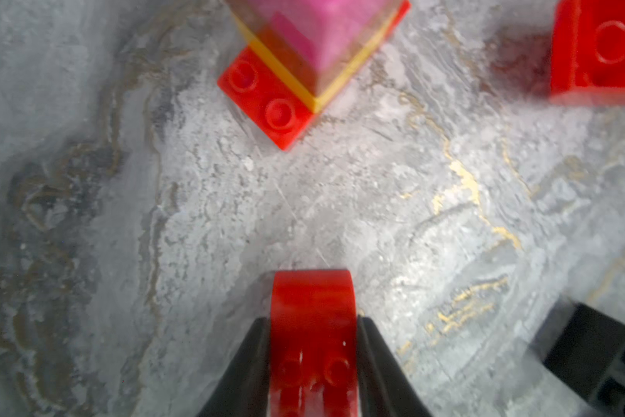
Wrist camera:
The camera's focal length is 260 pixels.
Looking through the camera, the small red brick @ (314, 349) is about 3 in away.
